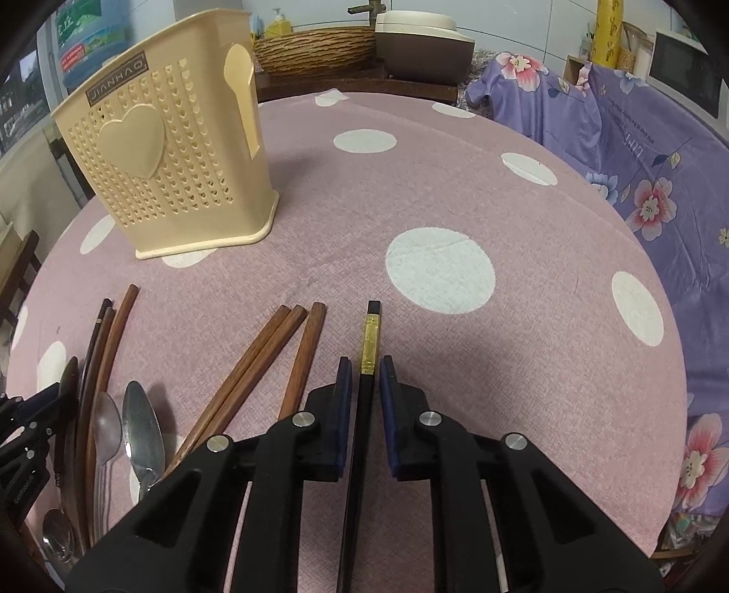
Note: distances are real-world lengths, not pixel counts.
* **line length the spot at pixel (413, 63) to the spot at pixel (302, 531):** 0.73 meters
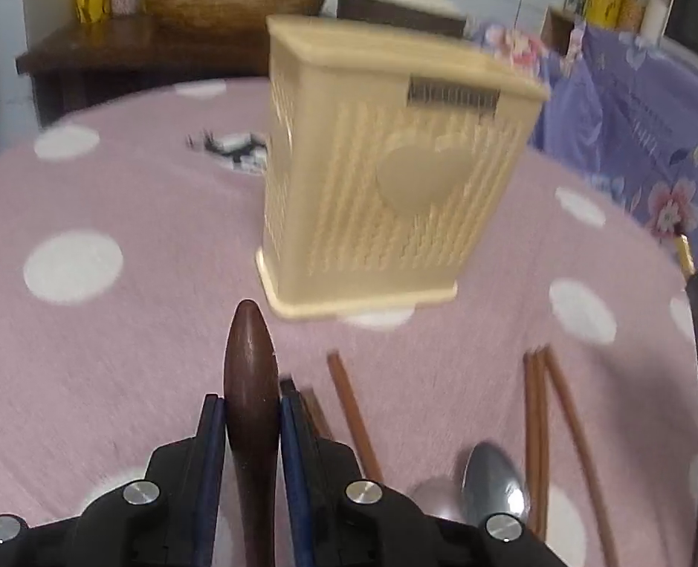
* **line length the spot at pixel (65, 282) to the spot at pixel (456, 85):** 0.25 meters
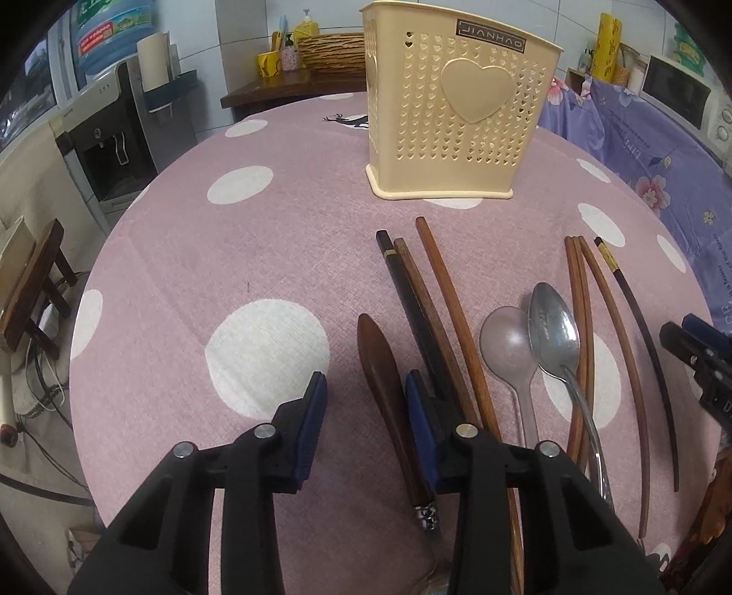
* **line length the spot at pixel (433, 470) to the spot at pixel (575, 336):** 0.12 meters
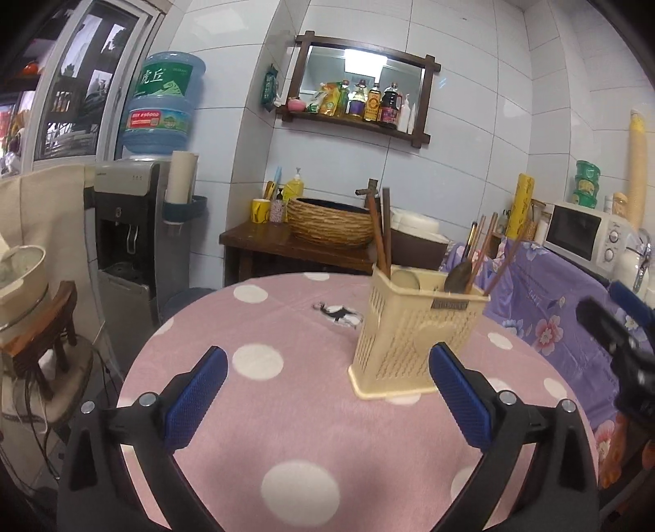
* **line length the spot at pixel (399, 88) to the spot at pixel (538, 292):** 1.18 meters
